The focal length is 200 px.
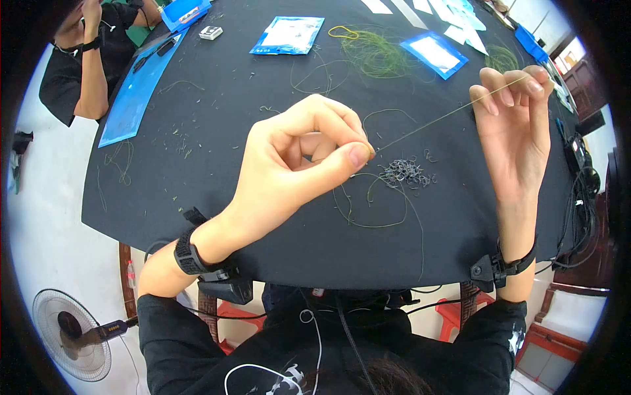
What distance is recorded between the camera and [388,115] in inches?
9.17

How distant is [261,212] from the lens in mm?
128

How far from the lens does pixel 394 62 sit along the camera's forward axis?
242 millimetres

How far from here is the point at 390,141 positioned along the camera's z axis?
22.8 cm

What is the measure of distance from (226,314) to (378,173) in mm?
915

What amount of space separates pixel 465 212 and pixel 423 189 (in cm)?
7.2

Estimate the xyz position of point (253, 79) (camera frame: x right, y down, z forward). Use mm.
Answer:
(-92, -177, 254)

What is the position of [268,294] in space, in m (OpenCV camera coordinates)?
(-0.118, 0.242, 0.459)

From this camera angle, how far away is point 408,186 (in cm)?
22.0

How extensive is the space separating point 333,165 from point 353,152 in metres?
0.014

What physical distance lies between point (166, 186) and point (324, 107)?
10.29 inches

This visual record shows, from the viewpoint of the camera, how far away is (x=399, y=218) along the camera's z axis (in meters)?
0.215

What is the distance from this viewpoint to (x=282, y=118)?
0.117 m

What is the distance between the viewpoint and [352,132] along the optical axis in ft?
0.385

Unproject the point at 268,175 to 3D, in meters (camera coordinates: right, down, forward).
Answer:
(-0.029, -0.014, 0.120)

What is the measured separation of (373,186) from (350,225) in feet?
0.170

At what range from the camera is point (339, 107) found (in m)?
0.124
